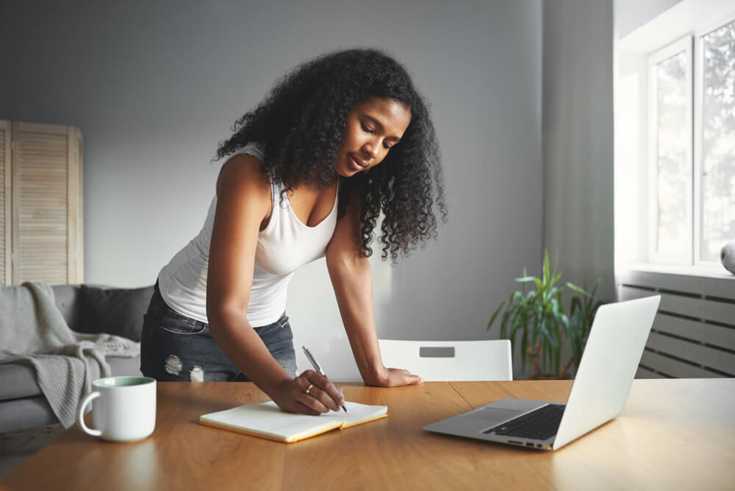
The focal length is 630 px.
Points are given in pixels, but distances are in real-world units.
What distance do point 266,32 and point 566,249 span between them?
2.51 metres

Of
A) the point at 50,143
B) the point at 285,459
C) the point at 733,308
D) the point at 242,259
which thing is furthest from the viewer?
the point at 50,143

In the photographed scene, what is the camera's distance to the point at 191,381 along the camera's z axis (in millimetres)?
1271

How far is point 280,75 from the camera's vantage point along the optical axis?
4402 millimetres

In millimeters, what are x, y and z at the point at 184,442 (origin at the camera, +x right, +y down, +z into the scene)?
(-240, 257, 830)

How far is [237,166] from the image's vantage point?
3.75 feet

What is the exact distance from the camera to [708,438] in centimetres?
87

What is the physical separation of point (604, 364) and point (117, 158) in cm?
407

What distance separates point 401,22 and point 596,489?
4234 millimetres

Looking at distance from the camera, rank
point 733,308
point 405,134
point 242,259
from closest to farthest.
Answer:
point 242,259, point 405,134, point 733,308

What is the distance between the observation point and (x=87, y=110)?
14.0 feet

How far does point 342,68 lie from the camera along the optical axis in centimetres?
125

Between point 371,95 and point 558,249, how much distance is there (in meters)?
3.20

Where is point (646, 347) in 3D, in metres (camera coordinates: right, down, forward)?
(1.37, 0.50, 3.10)

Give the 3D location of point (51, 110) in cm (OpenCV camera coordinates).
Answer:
(-212, -90, 424)

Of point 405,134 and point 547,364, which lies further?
point 547,364

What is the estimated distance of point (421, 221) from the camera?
146cm

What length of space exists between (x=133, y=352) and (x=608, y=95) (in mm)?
2802

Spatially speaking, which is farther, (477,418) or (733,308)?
(733,308)

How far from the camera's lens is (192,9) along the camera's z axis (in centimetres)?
437

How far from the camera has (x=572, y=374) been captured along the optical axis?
12.6 ft

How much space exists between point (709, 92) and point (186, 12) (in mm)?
3301
